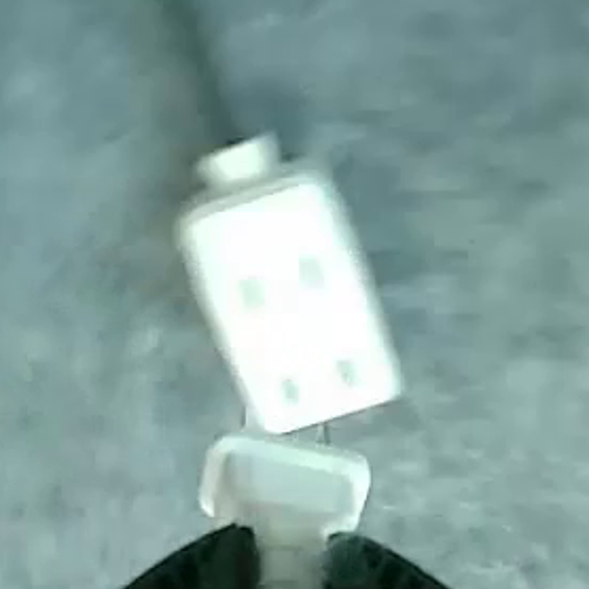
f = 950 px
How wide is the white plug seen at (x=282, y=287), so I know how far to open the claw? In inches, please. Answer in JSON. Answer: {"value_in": 1.2}
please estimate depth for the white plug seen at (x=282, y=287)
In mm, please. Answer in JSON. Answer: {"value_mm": 179}
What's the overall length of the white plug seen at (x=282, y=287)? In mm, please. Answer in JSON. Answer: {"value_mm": 56}
